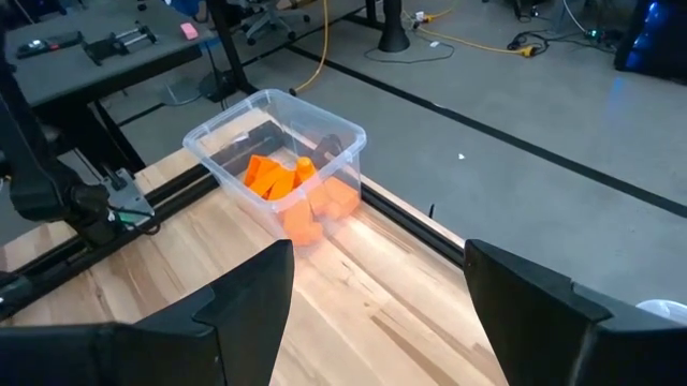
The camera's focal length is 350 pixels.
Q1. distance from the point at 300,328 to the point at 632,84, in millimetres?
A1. 2816

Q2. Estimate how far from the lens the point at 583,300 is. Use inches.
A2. 2.6

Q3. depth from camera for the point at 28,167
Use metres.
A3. 0.456

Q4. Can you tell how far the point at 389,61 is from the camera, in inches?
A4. 112.4

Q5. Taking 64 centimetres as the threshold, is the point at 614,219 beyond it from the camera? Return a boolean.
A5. true

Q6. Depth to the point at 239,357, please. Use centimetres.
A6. 6.7

